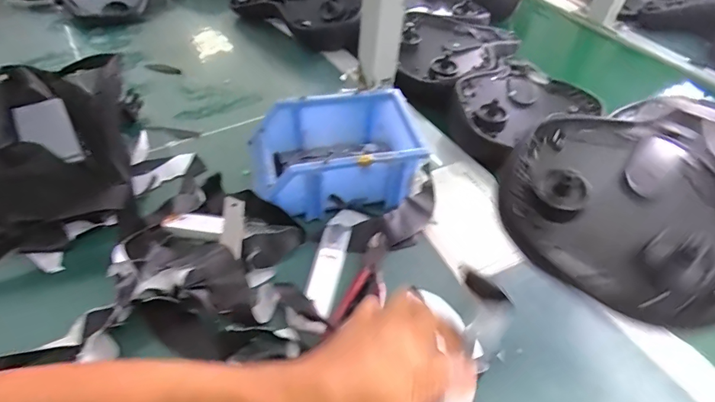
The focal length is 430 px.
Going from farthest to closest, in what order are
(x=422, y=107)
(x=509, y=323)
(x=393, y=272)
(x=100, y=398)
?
(x=422, y=107)
(x=393, y=272)
(x=509, y=323)
(x=100, y=398)

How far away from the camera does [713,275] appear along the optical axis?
29.0cm

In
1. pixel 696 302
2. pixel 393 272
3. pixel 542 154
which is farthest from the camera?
pixel 393 272

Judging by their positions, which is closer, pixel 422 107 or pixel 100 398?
pixel 100 398

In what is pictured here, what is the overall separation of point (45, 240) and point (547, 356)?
1.544 feet

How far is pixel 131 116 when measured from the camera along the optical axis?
586 mm

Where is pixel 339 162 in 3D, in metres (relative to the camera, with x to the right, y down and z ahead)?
(-0.018, -0.038, 0.419)

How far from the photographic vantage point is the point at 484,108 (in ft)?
1.820

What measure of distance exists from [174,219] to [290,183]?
13.1 centimetres

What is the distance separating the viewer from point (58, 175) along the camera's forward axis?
0.432 meters

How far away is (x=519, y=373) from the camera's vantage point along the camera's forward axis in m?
0.360

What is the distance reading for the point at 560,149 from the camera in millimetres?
355

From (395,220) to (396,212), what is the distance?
12 millimetres

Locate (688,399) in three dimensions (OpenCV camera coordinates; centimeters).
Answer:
(27.5, 16.5, 35.7)

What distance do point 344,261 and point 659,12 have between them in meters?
0.883

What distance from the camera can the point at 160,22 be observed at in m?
0.830

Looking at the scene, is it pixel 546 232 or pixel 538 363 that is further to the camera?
pixel 538 363

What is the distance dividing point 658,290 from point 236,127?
492 mm

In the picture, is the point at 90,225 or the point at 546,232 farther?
the point at 90,225

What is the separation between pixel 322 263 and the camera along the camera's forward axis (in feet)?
1.345

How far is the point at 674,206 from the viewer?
326 mm

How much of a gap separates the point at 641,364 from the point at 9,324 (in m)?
0.574

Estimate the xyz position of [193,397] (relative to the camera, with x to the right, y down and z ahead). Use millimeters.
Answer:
(-93, 111, 244)
